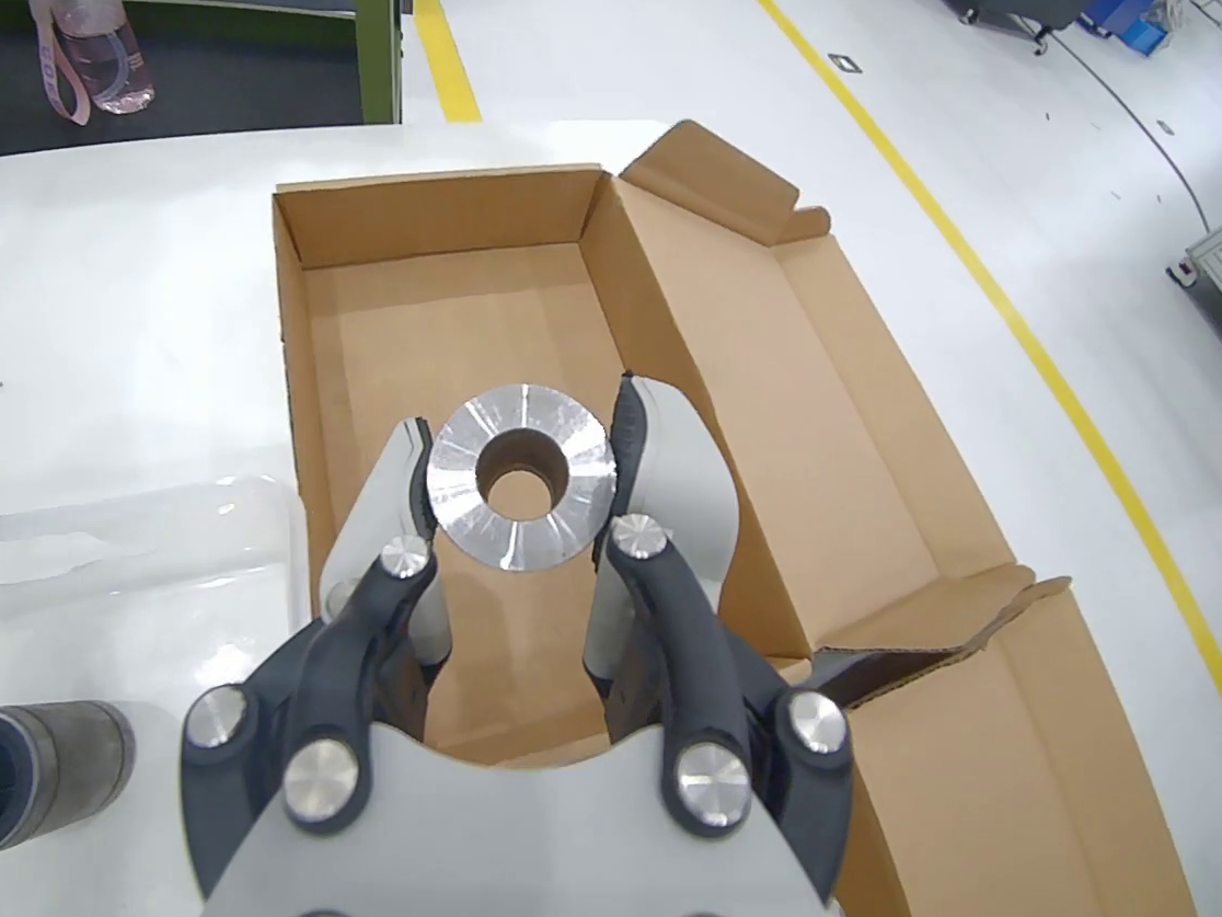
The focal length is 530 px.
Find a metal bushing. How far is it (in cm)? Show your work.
Pixel: (531, 428)
Edge pixels: (520, 384), (520, 570)
Span in pixels = 570 − 384 = 186 px
Real span ≈ 4.0 cm
Depth = focal length × real span / span in pixels = 530 × 4.0 / 186 = 11.4 cm
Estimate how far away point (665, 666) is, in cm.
7.2
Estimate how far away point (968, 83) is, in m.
2.052
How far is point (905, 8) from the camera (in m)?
2.261
